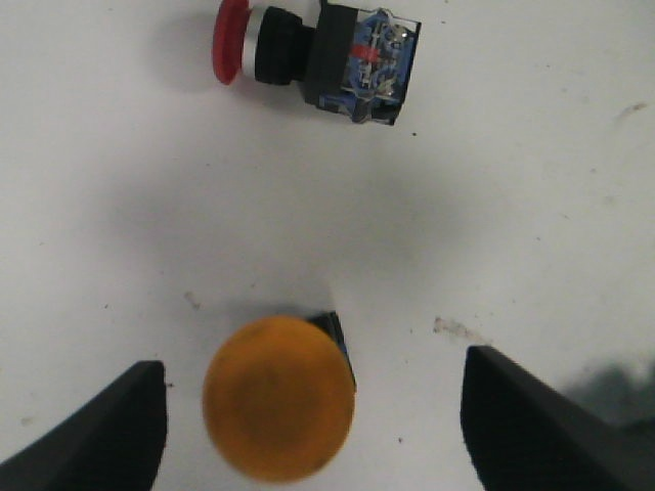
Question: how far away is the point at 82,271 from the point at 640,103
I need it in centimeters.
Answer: 23.9 centimeters

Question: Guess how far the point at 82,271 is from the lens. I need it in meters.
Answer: 0.206 meters

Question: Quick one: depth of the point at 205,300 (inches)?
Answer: 8.0 inches

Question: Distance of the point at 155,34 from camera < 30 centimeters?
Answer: Yep

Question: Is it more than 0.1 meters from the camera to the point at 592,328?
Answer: Yep

